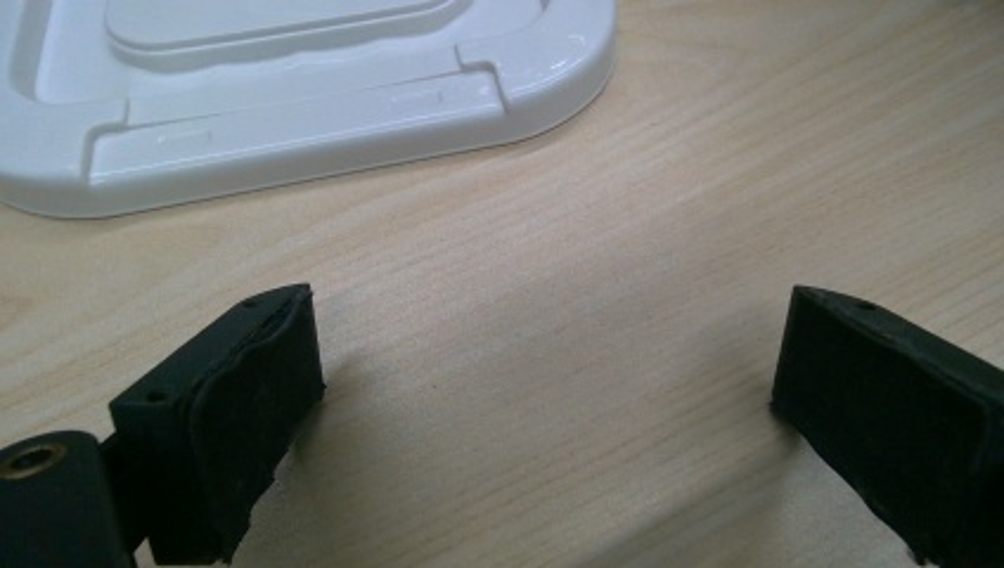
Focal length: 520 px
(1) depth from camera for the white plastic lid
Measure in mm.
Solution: 119
